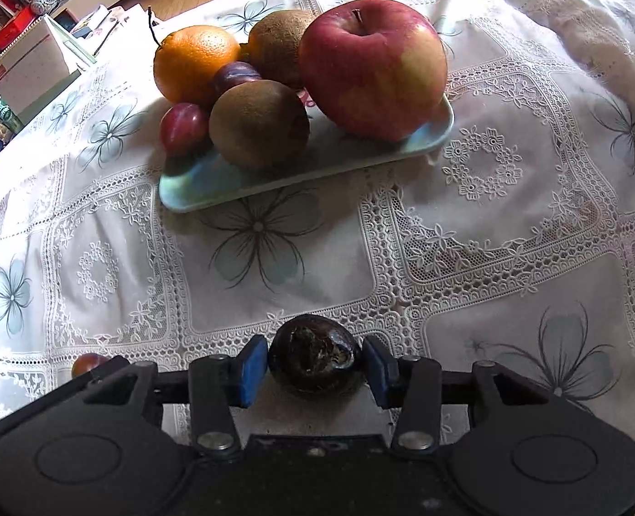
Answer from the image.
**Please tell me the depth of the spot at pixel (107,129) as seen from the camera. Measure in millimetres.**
Approximately 249 millimetres.

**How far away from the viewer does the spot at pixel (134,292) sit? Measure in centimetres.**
Approximately 20.4 centimetres.

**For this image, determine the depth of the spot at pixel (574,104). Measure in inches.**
Approximately 6.1 inches.

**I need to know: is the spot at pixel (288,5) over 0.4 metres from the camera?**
No.

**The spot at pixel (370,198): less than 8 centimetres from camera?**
No.

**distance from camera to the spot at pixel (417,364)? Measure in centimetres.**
Approximately 8.8 centimetres.

